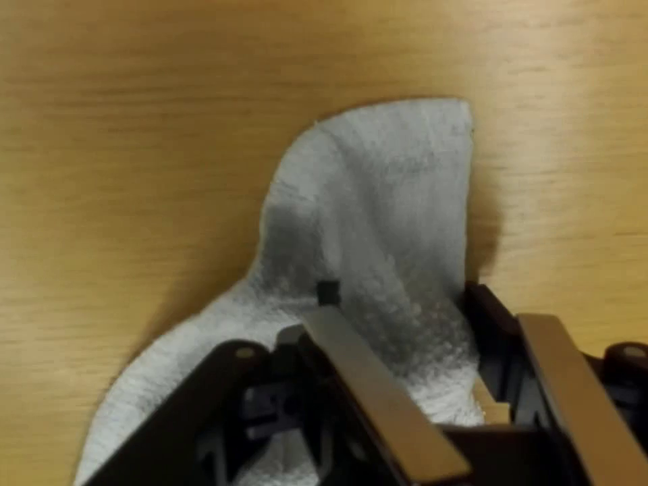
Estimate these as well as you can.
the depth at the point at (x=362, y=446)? Roughly 8.6 cm.
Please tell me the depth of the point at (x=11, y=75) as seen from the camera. I'd say 14.4 cm.
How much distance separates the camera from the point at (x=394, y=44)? I'd estimate 14.3 cm.
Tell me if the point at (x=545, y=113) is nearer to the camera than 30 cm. Yes
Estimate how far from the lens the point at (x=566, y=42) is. Roughly 14.4 cm from the viewpoint.
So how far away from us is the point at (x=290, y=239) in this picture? Depth: 15.4 cm.
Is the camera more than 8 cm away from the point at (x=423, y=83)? Yes
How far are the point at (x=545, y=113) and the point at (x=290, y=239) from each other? roughly 8.7 cm
